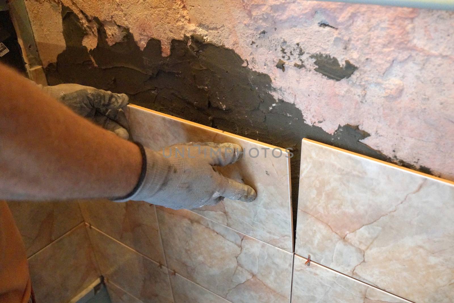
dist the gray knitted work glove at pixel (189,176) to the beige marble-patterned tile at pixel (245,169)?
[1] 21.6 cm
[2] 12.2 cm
[2]
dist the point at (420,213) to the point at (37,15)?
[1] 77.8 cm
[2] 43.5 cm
[1]
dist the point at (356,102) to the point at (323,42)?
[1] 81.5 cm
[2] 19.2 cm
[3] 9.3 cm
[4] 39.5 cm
[3]
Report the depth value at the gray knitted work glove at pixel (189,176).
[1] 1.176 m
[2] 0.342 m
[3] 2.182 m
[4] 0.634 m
[4]
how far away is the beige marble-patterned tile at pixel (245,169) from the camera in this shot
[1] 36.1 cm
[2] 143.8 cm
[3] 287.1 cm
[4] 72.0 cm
[4]
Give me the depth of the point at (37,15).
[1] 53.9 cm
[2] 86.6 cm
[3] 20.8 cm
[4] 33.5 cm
[2]
